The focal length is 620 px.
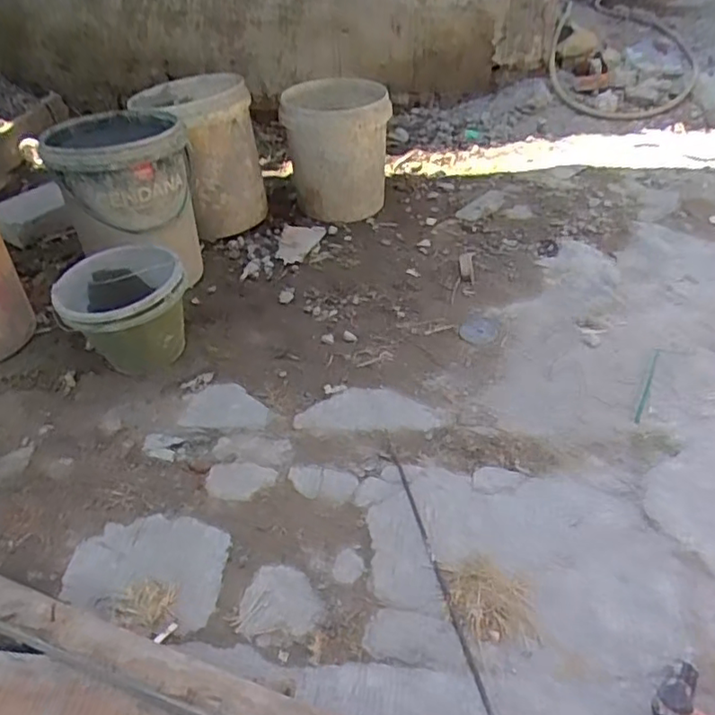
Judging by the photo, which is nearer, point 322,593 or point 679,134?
point 322,593

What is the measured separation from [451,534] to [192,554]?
0.375 metres

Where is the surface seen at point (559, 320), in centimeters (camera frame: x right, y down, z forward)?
(43.3, -8.0, 132.2)

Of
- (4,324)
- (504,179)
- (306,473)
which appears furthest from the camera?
(504,179)

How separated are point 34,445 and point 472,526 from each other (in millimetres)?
751

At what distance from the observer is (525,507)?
36.70 inches

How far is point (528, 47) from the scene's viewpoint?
2135mm

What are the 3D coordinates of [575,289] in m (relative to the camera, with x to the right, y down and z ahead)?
(0.498, -0.155, 1.407)

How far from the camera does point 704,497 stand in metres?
0.921

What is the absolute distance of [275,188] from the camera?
5.960 ft

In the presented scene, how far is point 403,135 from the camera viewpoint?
2.086 metres

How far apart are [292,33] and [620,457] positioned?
1.643m

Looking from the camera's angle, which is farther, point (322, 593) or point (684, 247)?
point (684, 247)

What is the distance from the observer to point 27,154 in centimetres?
193.2

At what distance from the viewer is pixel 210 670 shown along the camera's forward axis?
0.725 meters

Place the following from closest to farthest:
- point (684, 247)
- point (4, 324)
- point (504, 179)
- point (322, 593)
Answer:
point (322, 593)
point (4, 324)
point (684, 247)
point (504, 179)

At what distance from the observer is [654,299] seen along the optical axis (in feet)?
4.474

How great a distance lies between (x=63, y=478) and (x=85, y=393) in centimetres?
21.5

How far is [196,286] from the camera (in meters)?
1.460

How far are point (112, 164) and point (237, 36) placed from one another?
1.027m

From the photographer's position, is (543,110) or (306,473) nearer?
(306,473)

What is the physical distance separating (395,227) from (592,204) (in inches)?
21.64

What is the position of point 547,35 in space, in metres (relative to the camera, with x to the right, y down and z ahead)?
(0.654, -1.108, 2.120)
